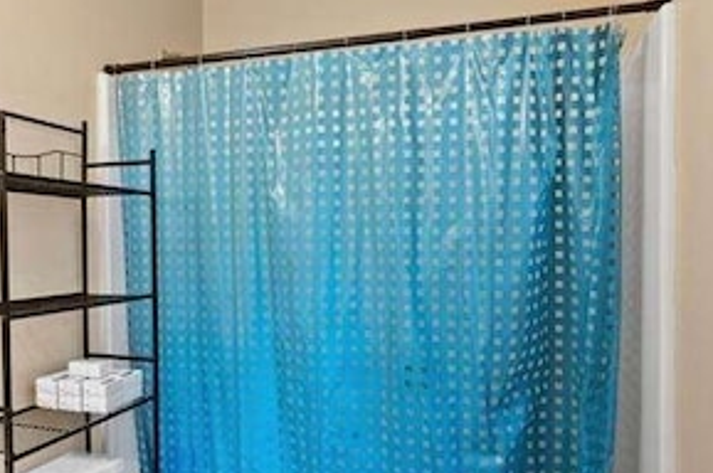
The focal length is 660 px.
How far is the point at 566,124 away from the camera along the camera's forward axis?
5.79 ft

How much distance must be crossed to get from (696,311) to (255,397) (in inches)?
42.9

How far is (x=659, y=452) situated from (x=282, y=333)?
0.94 meters

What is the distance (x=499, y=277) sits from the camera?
69.9 inches

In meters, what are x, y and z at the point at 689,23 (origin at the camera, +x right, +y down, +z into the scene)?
(0.68, -0.45, 1.58)

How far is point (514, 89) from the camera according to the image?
177cm

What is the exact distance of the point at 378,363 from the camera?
183 centimetres

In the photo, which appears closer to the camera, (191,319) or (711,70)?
(711,70)

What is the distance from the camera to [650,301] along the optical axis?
176cm

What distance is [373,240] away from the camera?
183 centimetres

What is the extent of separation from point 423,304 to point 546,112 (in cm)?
57

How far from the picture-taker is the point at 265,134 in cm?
189

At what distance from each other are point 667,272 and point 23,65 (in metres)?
1.65

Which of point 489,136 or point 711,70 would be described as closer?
point 711,70

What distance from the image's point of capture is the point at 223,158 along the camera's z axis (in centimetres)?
191

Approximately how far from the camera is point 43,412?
1666 millimetres

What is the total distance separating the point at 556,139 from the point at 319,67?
635mm

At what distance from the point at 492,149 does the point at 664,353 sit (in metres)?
0.62

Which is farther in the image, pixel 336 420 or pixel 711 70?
pixel 336 420

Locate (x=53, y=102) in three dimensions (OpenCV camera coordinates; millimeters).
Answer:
(-857, -379, 1733)

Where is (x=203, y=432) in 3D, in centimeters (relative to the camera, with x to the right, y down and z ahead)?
(-47, 58, 191)
